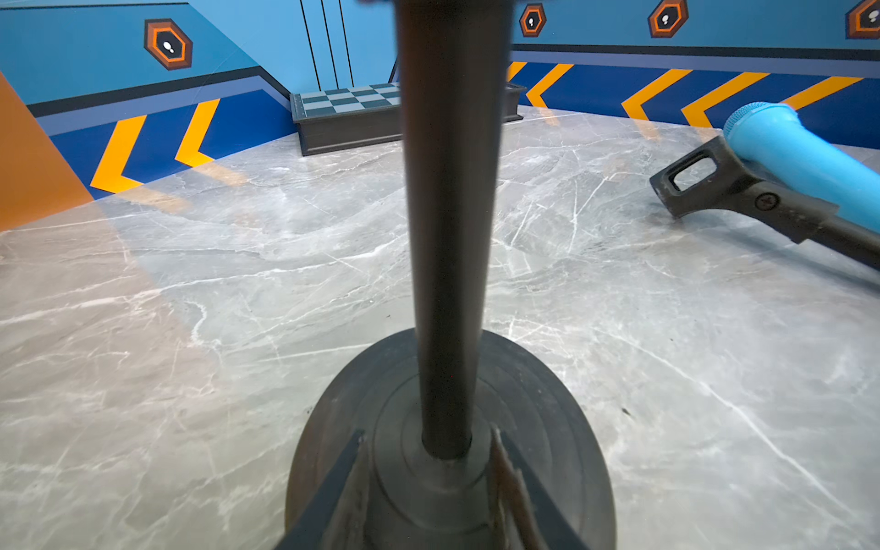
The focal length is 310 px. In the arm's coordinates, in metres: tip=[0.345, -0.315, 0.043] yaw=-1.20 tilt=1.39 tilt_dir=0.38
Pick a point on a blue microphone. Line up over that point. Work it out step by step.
Blue microphone: pixel (768, 136)
Where the gripper would land: (431, 444)
Gap right in the picture ≈ 0.311 m
Gap up in the picture ≈ 0.249 m
Picture right, in the arm's axes = (cos(yaw), sin(yaw)) = (cos(-1.20), sin(-1.20)) = (0.362, -0.932)
Picture up, in the arm's axes = (-sin(yaw), cos(yaw)) = (0.932, 0.362)
Move = gap right * picture right + gap up * picture up = 0.311 * (0.362, -0.932) + 0.249 * (0.932, 0.362) = (0.345, -0.200) m
Goal = tip + move = (0.345, -0.315) + (0.345, -0.200) = (0.690, -0.515) m
Distance to move = sqrt(0.345^2 + (-0.200)^2) = 0.399 m
Lined up before moving (within 0.02 m)? 0.399 >= 0.02, so no
